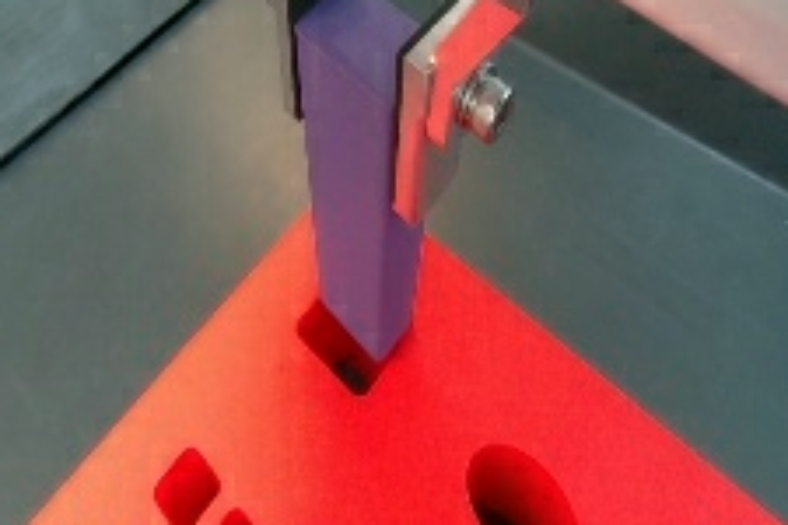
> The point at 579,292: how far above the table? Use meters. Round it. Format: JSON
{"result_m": 0.00}
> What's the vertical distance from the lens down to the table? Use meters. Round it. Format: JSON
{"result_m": 0.23}
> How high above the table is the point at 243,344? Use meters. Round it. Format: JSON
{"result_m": 0.05}
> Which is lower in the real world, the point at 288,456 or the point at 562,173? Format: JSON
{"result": "point at 562,173"}
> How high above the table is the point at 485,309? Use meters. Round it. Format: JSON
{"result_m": 0.05}
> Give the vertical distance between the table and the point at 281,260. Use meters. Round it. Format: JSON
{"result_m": 0.05}
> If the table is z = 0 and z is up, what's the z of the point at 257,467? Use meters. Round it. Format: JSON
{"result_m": 0.05}
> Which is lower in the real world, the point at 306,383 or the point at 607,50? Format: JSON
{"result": "point at 607,50"}
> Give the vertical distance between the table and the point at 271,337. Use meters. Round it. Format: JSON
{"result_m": 0.05}
